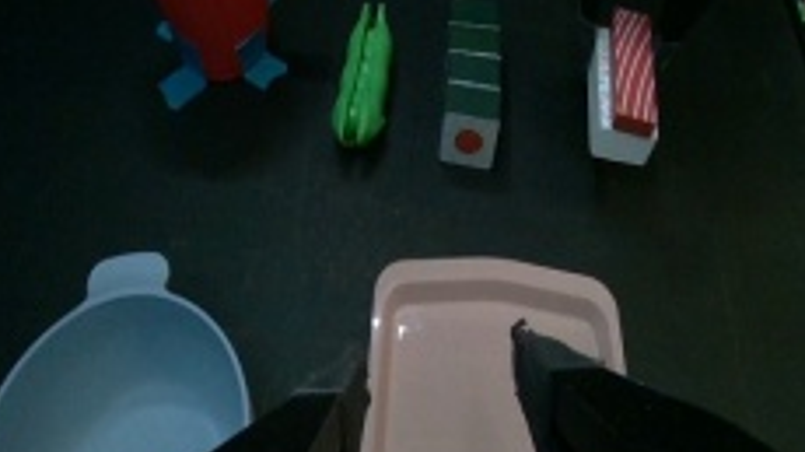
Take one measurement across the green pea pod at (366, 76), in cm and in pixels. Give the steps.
Actual size: about 3.4 cm
Opposite edges: (339, 73), (388, 79)
Apparent size = sqrt((388 - 339)^2 + (79 - 73)^2) = 49 px
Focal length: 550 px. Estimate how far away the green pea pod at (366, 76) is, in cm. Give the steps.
Depth = focal length * actual size / apparent size = 550 * 3.4 / 49 = 38.2 cm
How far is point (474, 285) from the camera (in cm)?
34.2
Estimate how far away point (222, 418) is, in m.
0.289
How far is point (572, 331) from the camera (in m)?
0.344
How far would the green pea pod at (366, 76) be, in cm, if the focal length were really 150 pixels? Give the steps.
Depth = focal length * actual size / apparent size = 150 * 3.4 / 49 = 10.4 cm
